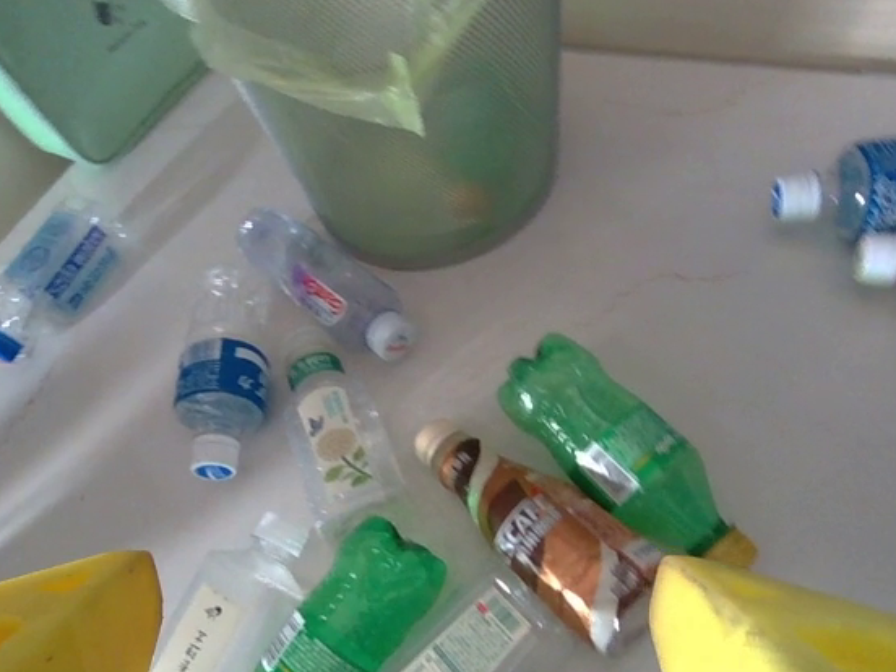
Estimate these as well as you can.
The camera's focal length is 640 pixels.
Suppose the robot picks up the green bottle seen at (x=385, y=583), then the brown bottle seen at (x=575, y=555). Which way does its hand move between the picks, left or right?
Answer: right
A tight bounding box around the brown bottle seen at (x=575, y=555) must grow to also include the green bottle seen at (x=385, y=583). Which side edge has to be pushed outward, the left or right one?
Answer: left
